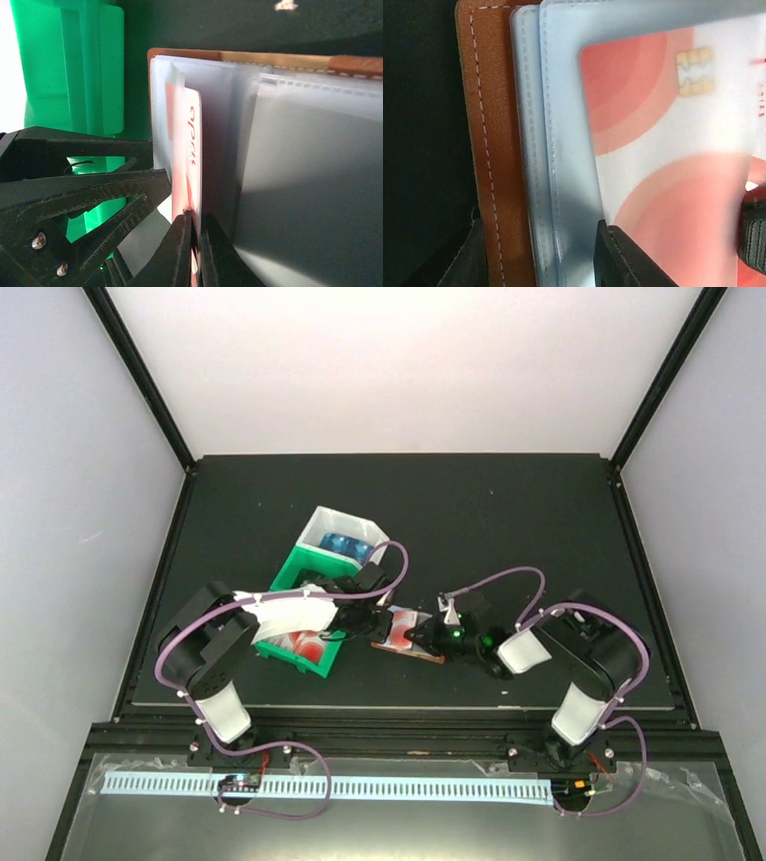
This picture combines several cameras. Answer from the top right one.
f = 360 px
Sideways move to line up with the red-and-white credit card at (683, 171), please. 0.038 m to the right.
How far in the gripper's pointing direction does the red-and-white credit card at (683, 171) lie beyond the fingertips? 0.008 m.
